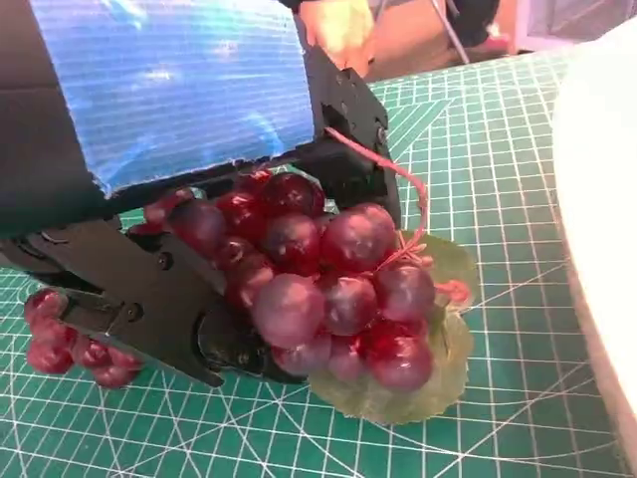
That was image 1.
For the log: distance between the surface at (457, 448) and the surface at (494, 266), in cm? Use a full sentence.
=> Measured in 3D, the distance from the surface at (457, 448) to the surface at (494, 266) is 7.2 cm.
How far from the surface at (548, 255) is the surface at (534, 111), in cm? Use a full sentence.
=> Measured point to point, the surface at (534, 111) and the surface at (548, 255) are 11.2 cm apart.
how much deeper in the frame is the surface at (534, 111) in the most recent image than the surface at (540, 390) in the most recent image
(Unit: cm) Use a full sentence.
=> Behind the surface at (540, 390) in the most recent image, at a greater camera distance, sits the surface at (534, 111) in the most recent image, by 10.3 cm.
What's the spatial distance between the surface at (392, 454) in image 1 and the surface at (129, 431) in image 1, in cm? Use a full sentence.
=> The distance separating the surface at (392, 454) in image 1 and the surface at (129, 431) in image 1 is roughly 10.1 cm.
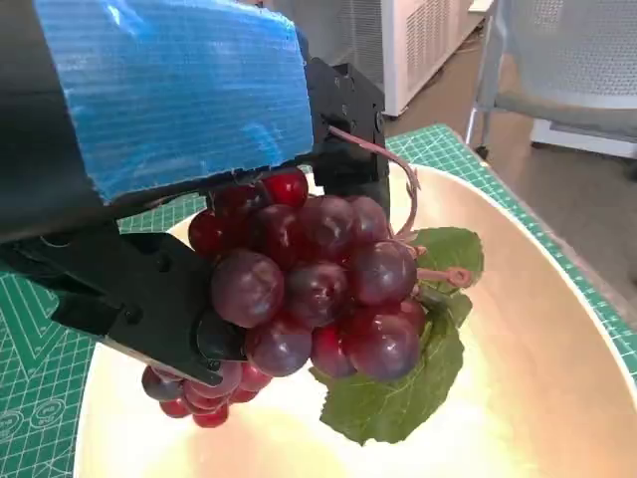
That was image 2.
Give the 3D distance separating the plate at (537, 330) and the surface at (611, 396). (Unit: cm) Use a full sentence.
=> In the real scene, the plate at (537, 330) and the surface at (611, 396) are separated by 4.5 cm, point to point.
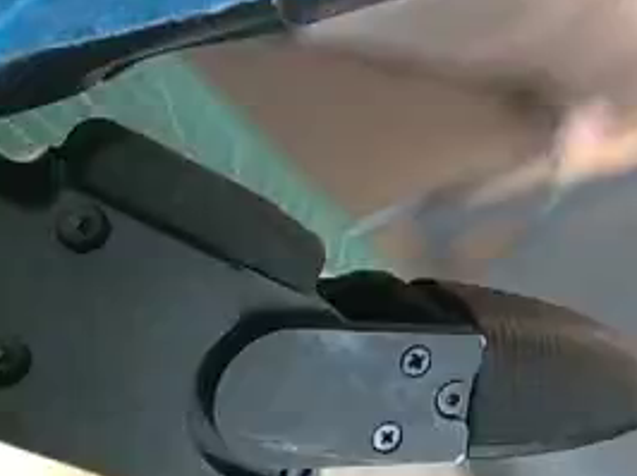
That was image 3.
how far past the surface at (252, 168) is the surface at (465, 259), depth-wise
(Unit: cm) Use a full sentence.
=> From the camera, the surface at (465, 259) is more distant than the surface at (252, 168) by 81.3 cm.
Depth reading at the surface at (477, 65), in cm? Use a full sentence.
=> The surface at (477, 65) lies at roughly 245.1 cm from the camera.
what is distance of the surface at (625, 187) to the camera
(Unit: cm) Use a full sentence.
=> The distance between the lens and the surface at (625, 187) is 102.8 cm.
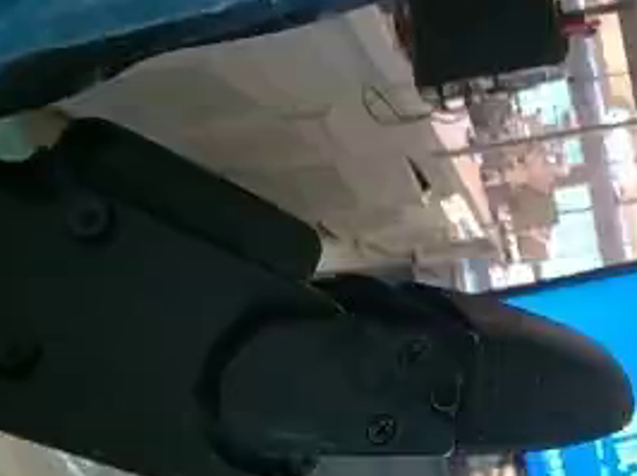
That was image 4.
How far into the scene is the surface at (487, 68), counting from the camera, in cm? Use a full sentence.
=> In this image, the depth of the surface at (487, 68) is roughly 208.5 cm.
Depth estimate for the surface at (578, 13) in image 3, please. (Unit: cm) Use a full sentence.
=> Along the camera's viewing axis, the surface at (578, 13) in image 3 is 216.8 cm out.
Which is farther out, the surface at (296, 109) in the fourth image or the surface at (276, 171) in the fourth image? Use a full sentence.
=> From the camera's viewpoint, the farther of the surface at (296, 109) in the fourth image and the surface at (276, 171) in the fourth image is the surface at (276, 171) in the fourth image.
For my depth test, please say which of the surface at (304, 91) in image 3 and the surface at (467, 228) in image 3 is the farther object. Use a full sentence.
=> Of the pair the surface at (304, 91) in image 3 and the surface at (467, 228) in image 3, the one farther out is the surface at (304, 91) in image 3.
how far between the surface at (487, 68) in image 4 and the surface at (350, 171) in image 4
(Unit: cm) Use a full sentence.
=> The direct distance between the surface at (487, 68) in image 4 and the surface at (350, 171) in image 4 works out to 95.7 cm.
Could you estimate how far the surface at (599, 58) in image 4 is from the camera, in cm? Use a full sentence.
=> Looking through the camera, the surface at (599, 58) in image 4 is about 541.6 cm away.
